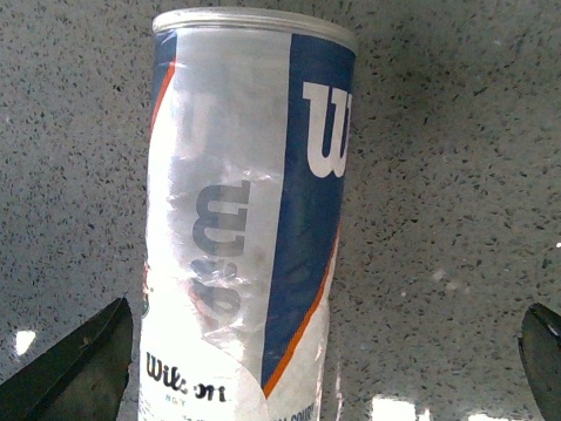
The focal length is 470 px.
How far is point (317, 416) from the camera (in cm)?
17.5
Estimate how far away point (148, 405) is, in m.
0.157
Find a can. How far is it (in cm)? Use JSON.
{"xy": [251, 93], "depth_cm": 13.5}
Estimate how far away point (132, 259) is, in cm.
24.3
